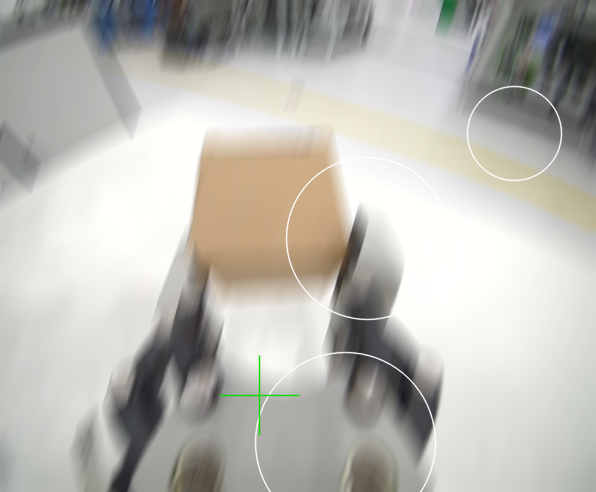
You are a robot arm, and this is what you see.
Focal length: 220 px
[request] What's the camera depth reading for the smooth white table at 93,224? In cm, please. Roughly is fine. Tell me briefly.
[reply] I'd estimate 35 cm.
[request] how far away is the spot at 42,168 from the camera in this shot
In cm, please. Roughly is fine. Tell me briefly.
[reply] 64 cm, roughly.
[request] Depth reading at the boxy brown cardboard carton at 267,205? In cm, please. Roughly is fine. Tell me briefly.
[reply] The boxy brown cardboard carton at 267,205 sits about 12 cm away.
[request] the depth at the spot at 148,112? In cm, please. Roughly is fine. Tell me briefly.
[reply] Estimated at 199 cm.
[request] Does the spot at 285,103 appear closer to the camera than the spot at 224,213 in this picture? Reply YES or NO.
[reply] NO
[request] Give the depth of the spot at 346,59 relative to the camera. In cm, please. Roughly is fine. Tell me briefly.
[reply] Close to 284 cm.
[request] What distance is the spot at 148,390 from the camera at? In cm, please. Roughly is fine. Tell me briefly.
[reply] Roughly 7 cm from the viewpoint.
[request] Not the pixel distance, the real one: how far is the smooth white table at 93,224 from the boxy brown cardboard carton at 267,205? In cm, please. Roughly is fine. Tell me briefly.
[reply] It comes to 38 cm.
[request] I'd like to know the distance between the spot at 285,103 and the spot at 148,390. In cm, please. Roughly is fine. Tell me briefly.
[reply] It's about 238 cm.
